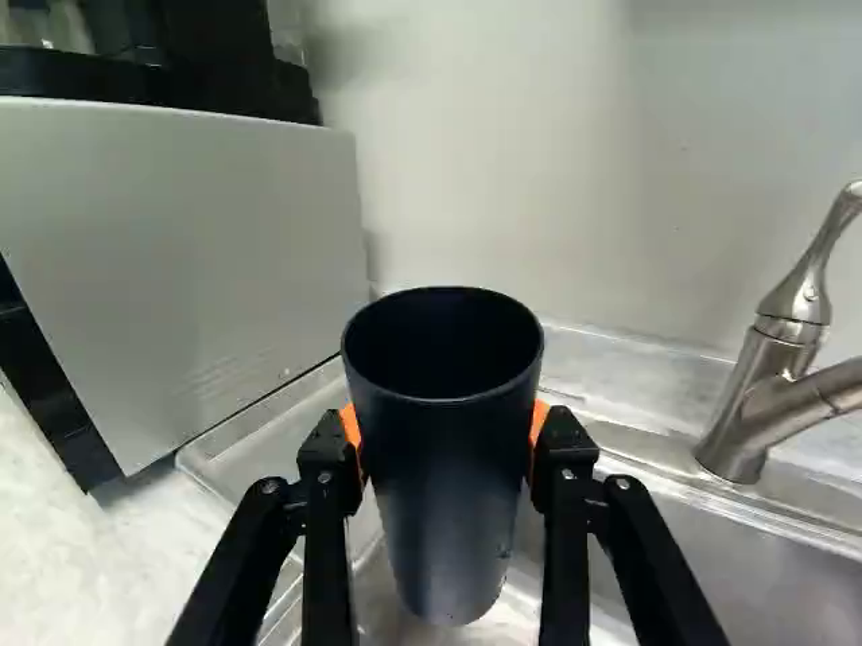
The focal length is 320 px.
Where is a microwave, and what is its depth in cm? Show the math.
Pixel: (177, 269)
Opposite edges: (185, 111), (185, 442)
Apparent size = 442 − 111 = 331 px
Actual size ≈ 30.3 cm
Distance = focal length × actual size ÷ apparent size = 320 × 30.3 ÷ 331 = 29.3 cm
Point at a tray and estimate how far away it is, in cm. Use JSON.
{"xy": [257, 408], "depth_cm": 38.5}
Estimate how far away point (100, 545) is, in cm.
25.8
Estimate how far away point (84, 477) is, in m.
0.258
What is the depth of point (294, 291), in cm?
39.8
